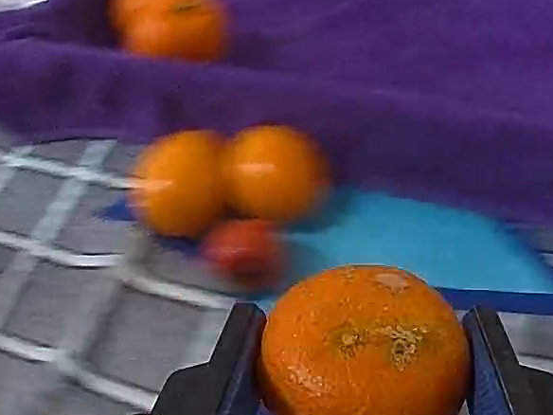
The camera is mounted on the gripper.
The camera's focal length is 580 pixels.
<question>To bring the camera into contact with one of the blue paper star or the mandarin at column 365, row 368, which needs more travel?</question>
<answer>The blue paper star</answer>
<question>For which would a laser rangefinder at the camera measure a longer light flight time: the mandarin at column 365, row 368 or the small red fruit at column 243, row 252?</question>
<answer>The small red fruit</answer>
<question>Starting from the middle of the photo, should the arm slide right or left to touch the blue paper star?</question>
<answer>Right</answer>
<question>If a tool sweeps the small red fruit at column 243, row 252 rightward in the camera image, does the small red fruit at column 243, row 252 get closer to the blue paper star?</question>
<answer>Yes</answer>
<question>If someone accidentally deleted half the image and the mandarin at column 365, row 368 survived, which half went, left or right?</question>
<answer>Left</answer>
